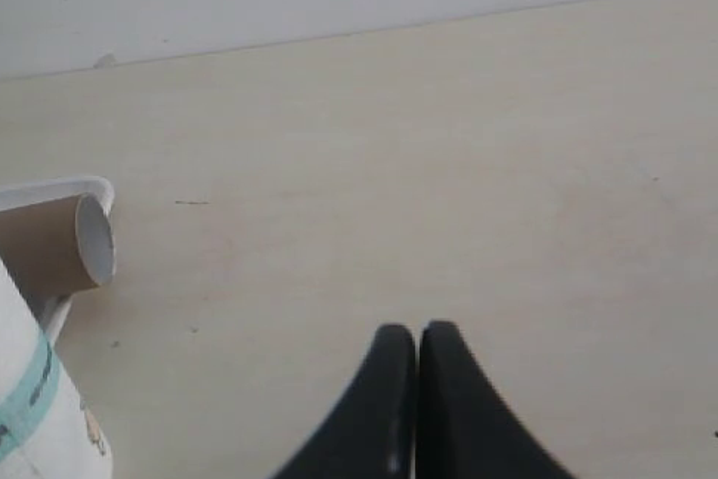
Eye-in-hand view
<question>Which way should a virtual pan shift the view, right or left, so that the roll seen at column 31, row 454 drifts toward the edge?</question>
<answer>right</answer>
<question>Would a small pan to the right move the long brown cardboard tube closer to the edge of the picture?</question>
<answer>yes</answer>
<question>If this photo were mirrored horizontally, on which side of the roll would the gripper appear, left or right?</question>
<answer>left</answer>
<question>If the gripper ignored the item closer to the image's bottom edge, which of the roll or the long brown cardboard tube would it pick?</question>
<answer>the long brown cardboard tube</answer>
